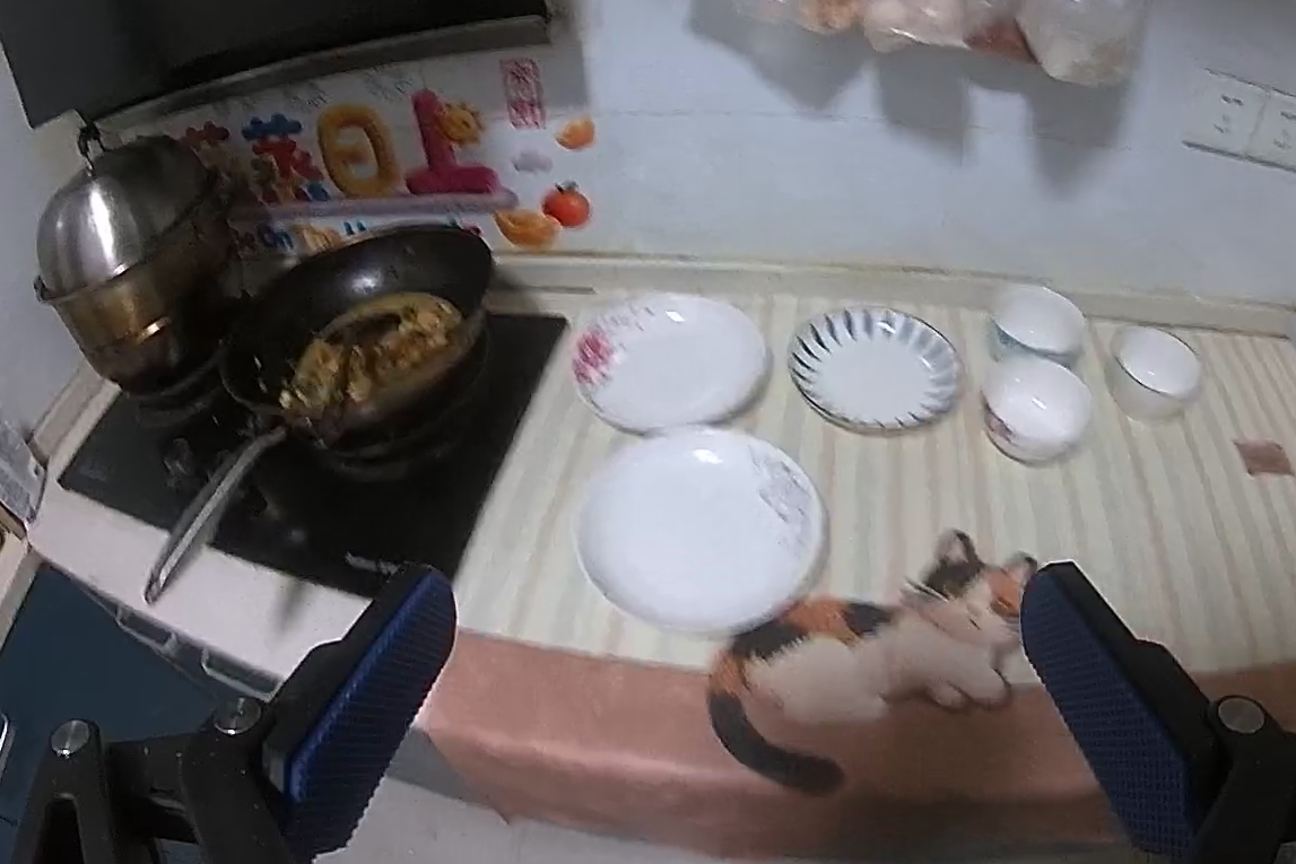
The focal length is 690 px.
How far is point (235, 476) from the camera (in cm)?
44.3
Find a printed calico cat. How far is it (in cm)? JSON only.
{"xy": [878, 649], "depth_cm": 51.5}
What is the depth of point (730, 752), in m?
0.46
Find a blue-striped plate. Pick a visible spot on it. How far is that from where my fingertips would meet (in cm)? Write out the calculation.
Where the fingertips would meet: at (730, 539), depth ~ 13.1 cm
Blue-striped plate: at (875, 369), depth ~ 76.6 cm
Ahead = object depth - fingertip depth = 76.6 - 13.1 = 63.5 cm
Right of the fingertips ~ 16.2 cm
Down from the fingertips ~ -2.4 cm
Total distance = sqrt(ahead**2 + right**2 + down**2) = sqrt(63.5**2 + 16.2**2 + (-2.4)**2) = 65.6 cm
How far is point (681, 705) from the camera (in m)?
0.49
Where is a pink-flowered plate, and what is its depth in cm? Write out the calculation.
Location: (671, 361)
Opposite edges: (576, 378), (765, 343)
Span in the image = sqrt((765 - 576)**2 + (378 - 343)**2) = 192 px
Real span ~ 22.2 cm
Distance from the camera = focal length * real span / span in the image = 690 * 22.2 / 192 = 79.8 cm
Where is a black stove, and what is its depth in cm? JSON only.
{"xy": [370, 491], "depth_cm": 63.8}
